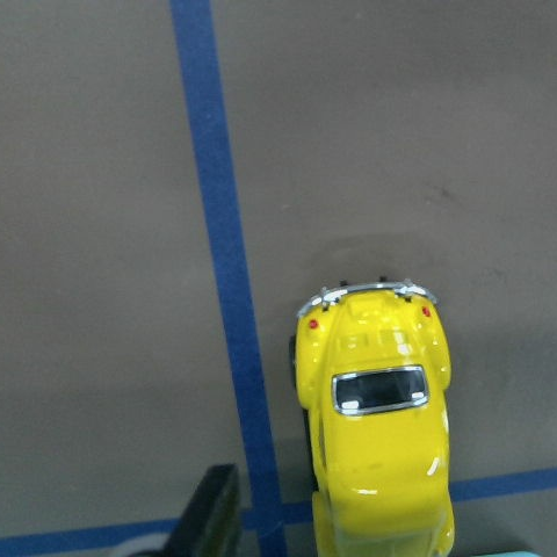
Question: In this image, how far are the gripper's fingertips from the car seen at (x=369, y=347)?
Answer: It measures 41 mm.

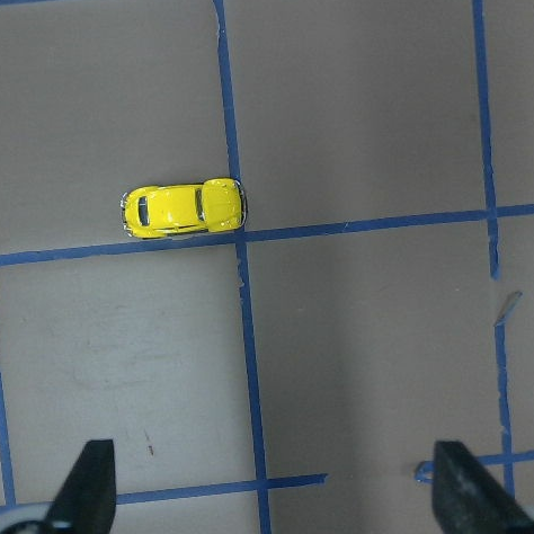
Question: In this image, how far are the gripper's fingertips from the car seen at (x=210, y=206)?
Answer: It measures 322 mm.

